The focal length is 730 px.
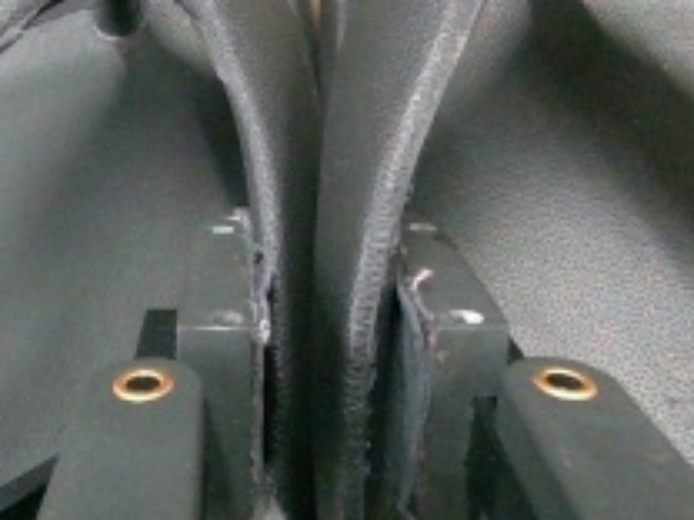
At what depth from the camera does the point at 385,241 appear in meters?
0.09

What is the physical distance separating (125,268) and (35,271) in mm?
24

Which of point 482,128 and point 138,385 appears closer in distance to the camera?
point 138,385

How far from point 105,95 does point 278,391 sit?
10.3 centimetres

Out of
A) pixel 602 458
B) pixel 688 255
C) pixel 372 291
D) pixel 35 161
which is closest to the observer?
pixel 602 458

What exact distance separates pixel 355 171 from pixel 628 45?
3.71 inches

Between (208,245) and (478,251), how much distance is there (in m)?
0.06

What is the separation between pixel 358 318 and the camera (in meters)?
0.09

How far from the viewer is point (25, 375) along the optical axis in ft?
0.48

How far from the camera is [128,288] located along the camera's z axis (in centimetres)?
14.8

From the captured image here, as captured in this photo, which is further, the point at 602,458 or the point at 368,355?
the point at 368,355

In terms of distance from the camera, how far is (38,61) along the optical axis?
17.2 centimetres

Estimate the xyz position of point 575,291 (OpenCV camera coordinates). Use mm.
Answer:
(40, 6, 136)

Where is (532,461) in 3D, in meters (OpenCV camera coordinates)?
(0.016, 0.017, 0.066)

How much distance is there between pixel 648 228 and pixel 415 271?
77mm

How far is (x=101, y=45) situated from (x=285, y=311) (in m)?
0.11

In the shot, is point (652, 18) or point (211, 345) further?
point (652, 18)

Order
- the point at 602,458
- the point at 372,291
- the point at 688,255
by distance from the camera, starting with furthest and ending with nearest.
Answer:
the point at 688,255 > the point at 372,291 > the point at 602,458

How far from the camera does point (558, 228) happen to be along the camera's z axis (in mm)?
144

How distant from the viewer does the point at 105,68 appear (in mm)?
168

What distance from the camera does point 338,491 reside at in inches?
3.65

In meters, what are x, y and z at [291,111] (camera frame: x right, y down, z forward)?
(-0.009, -0.023, 0.113)

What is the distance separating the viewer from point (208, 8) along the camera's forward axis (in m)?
0.11
